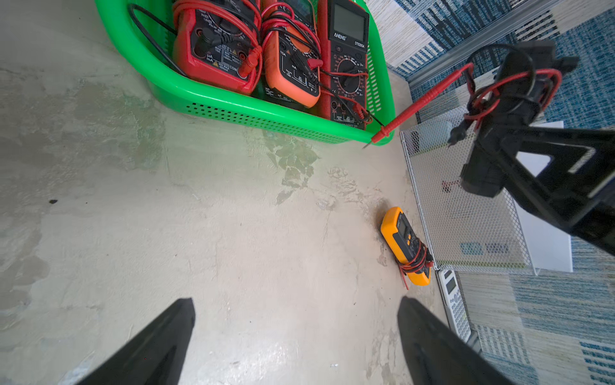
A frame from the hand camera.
1. Answer right or left: where is the black multimeter seen at (509, 90) relative to the green basket seen at (253, 113) in the photo?
right
2. In the wrist camera's frame, what's the left/right, up/down and forward/back translation from the green basket seen at (253, 113) to the yellow multimeter seen at (405, 246)?
right: 9.4 inches, down: 6.5 inches, forward: 7.7 inches
3. In the camera frame, which vertical direction should the end effector take to move away from the black multimeter seen at (509, 90): up or down?
down
4. If the yellow multimeter seen at (405, 246) is the reference, is the black multimeter seen at (509, 90) closer to the camera or farther away?
closer
